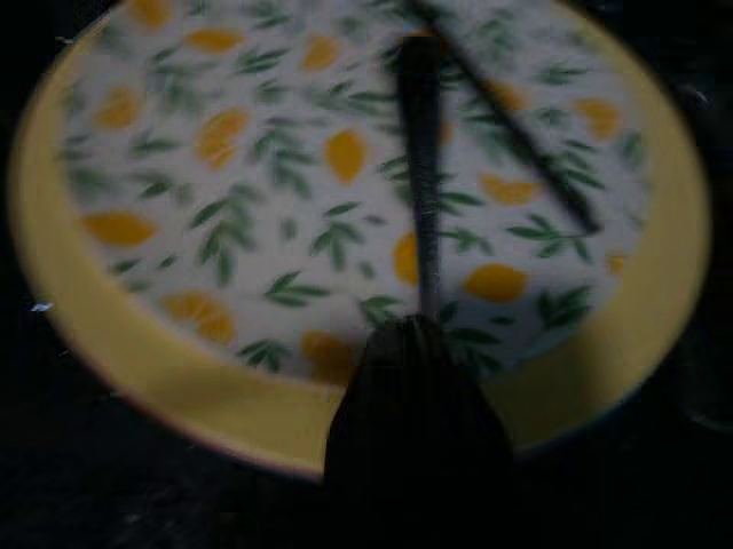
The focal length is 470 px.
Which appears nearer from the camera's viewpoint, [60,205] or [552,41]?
[60,205]

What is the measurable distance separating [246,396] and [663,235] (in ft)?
0.405

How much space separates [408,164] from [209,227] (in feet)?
0.204

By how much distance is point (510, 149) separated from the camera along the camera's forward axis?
15.1 centimetres

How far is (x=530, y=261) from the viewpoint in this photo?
5.19 inches

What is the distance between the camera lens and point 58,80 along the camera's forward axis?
0.141m

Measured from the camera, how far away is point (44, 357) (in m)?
0.127

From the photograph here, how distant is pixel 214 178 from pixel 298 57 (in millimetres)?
59

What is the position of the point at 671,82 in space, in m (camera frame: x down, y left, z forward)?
(-0.076, -0.121, 0.187)

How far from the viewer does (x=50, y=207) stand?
4.82 inches

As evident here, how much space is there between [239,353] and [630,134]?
0.141 metres

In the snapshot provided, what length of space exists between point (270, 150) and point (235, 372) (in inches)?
2.78

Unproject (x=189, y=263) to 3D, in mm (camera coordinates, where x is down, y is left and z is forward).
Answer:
(-2, 49, 125)

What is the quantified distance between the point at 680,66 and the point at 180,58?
196 millimetres

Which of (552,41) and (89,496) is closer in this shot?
(89,496)

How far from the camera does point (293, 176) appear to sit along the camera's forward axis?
0.464 feet

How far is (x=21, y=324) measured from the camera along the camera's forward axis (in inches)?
5.15

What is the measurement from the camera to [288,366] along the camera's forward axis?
114 millimetres

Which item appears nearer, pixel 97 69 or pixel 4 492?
pixel 4 492

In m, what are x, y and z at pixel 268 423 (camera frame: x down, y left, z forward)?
(0.034, 0.023, 0.104)

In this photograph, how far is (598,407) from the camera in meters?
0.106
